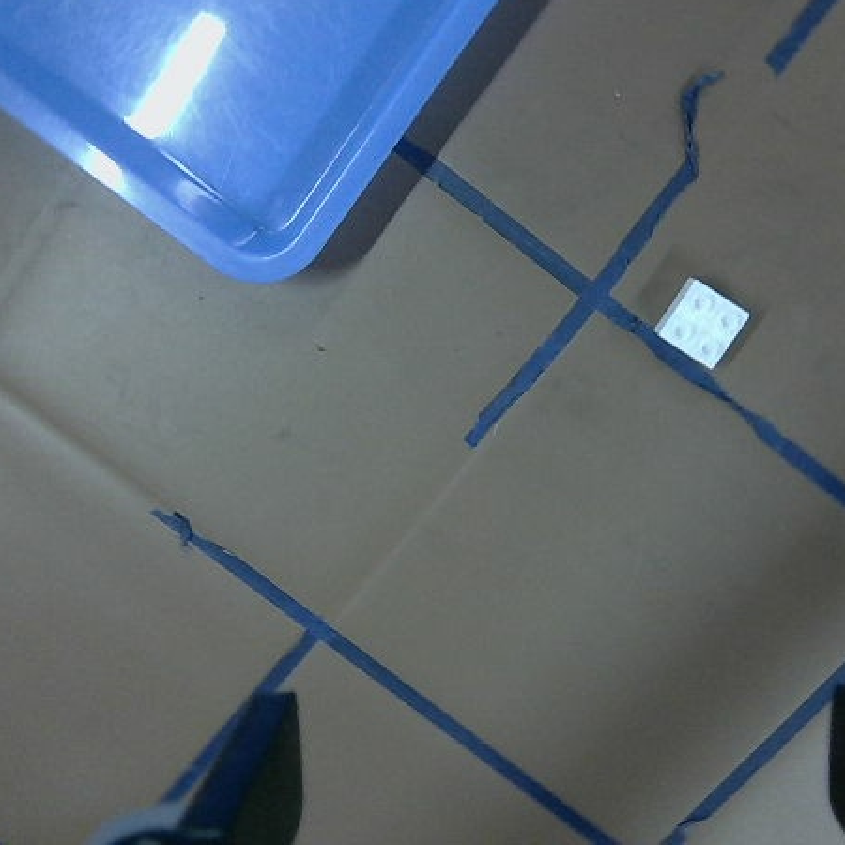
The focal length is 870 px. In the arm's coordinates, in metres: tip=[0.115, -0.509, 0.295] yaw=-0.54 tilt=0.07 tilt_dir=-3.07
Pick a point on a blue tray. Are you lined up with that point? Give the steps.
Blue tray: pixel (235, 85)
Spot straight below the gripper: (552, 416)
Offset right in the image ≈ -0.155 m
Offset up in the image ≈ 0.171 m
Image right, in the arm's axes = (cos(yaw), sin(yaw)) = (cos(-0.54), sin(-0.54)) = (0.858, -0.514)
Image up, in the arm's axes = (-sin(yaw), cos(yaw)) = (0.514, 0.858)
Move = offset right * image right + offset up * image up = -0.155 * (0.858, -0.514) + 0.171 * (0.514, 0.858) = (-0.045, 0.226) m
Goal = tip + move = (0.115, -0.509) + (-0.045, 0.226) = (0.070, -0.283) m
Distance to move = sqrt((-0.045)^2 + 0.226^2) = 0.230 m
Lined up (within 0.02 m)? 0.230 >= 0.02, so no
